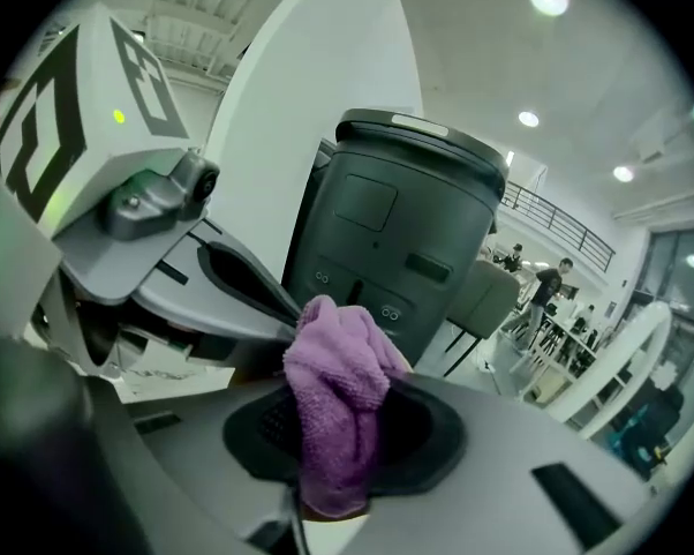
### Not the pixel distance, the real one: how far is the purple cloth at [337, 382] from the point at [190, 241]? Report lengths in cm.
My estimate is 9.8 centimetres.

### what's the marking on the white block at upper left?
black square fiducial-style pattern

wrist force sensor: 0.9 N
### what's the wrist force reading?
The wrist force sensor reads 0.9 N.

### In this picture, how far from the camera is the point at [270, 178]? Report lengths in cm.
Close to 35.2 centimetres.

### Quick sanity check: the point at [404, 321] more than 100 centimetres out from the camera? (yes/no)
No.

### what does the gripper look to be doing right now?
holding a purple cloth

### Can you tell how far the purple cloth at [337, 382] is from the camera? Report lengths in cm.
The depth is 7.3 centimetres.

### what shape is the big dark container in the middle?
It's a tall bin shape with rounded edges and a wider rim at one end.

